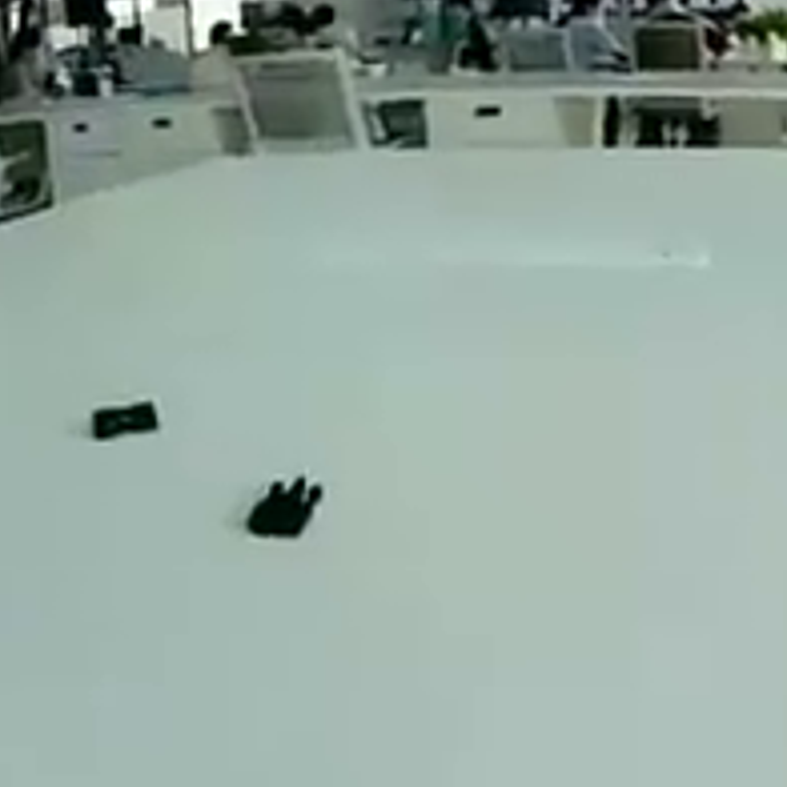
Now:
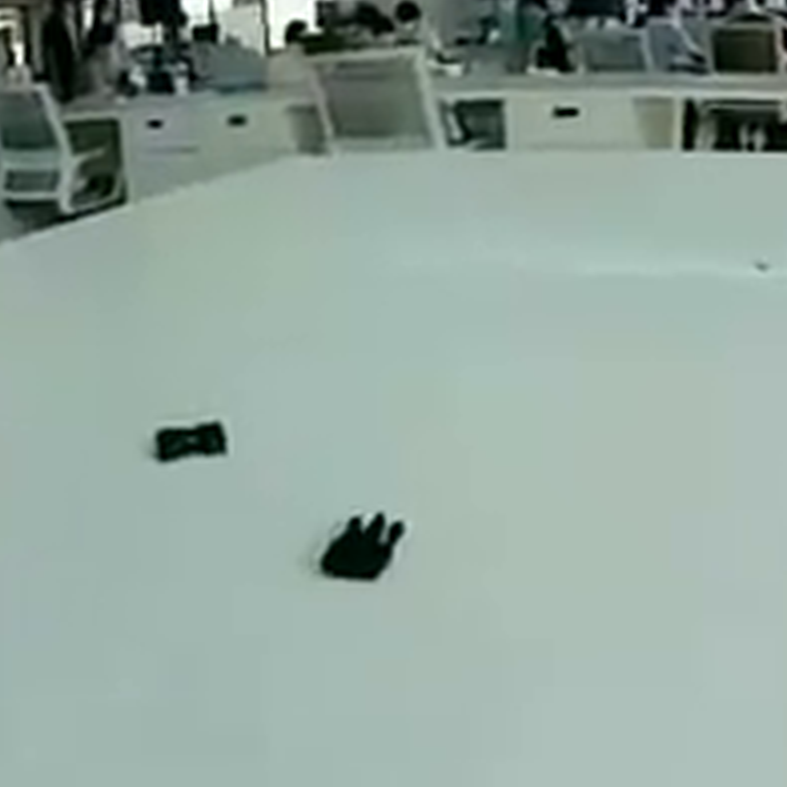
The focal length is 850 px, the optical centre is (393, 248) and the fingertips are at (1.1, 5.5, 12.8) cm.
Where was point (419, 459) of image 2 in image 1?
[349, 447]
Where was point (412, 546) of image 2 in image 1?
[335, 516]
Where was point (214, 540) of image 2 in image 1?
[155, 518]
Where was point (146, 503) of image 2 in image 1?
[87, 481]
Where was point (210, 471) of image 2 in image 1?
[144, 448]
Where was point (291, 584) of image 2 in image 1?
[231, 560]
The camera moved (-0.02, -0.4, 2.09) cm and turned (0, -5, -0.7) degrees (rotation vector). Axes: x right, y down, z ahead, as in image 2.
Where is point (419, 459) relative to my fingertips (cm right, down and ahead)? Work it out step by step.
In image 1: (349, 447)
Lens distortion: too large to triangulate
Depth by eye: about 33.7 cm
Right of the camera: about 1.1 cm
Down from the camera: about 8.6 cm
Offset = (right, down, depth) - fingertips = (1.1, 8.6, 33.7) - (1.1, 5.5, 12.8) = (0.0, 3.1, 20.9) cm
Is that point where the fingertips would close? no
